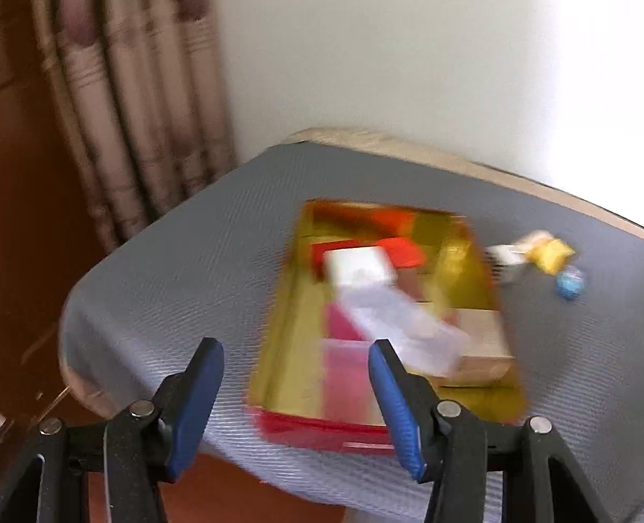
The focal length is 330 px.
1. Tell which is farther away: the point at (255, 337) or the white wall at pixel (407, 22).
The white wall at pixel (407, 22).
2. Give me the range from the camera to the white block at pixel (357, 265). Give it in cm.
30.0 centimeters.
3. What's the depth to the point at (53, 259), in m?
0.623 meters.
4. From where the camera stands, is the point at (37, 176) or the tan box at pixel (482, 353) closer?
The tan box at pixel (482, 353).
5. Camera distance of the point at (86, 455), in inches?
2.1 inches.
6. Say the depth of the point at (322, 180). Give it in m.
0.507 meters.
